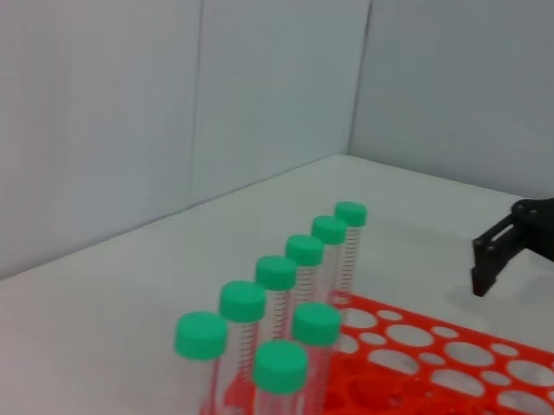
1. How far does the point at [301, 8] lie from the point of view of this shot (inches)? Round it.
approx. 31 in
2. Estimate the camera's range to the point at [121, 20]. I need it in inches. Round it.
approx. 22 in
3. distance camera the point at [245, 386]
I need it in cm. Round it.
approx. 32 cm
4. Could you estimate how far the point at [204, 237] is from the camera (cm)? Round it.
approx. 66 cm
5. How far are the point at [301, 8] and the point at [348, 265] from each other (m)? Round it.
approx. 0.44 m
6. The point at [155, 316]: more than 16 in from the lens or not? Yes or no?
yes
